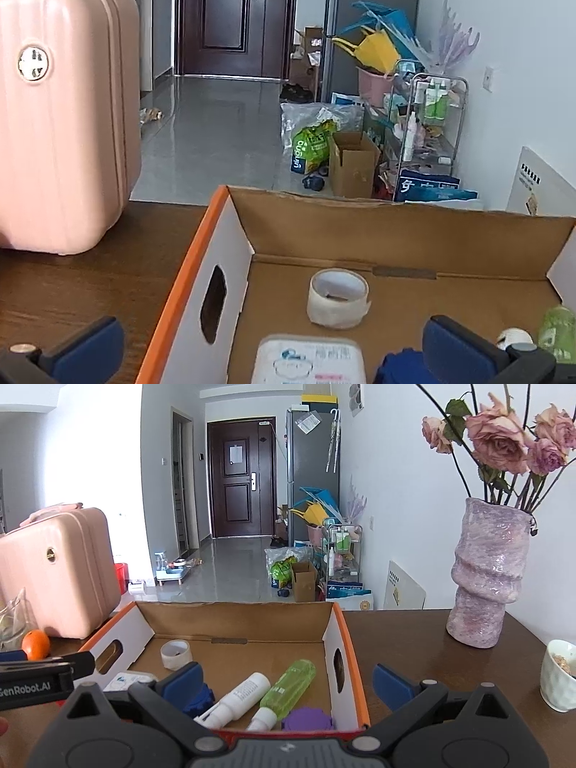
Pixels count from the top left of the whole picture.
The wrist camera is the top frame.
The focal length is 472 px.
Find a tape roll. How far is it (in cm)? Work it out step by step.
Position in the image: (339, 298)
Edges: (307, 294), (369, 303)
Size in pixels = √((369 - 307)² + (303 - 294)²) = 63 px
Real size ≈ 4.5 cm
Depth = focal length × real size / size in pixels = 472 × 4.5 / 63 = 33.7 cm
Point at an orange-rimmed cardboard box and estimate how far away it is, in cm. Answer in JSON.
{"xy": [403, 239], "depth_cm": 38.6}
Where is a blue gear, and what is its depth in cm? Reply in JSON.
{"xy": [409, 383], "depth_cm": 26.3}
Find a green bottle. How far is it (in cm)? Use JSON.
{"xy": [558, 333], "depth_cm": 28.2}
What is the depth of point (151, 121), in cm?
318.0
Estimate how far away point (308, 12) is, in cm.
420.9
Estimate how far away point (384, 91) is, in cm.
234.6
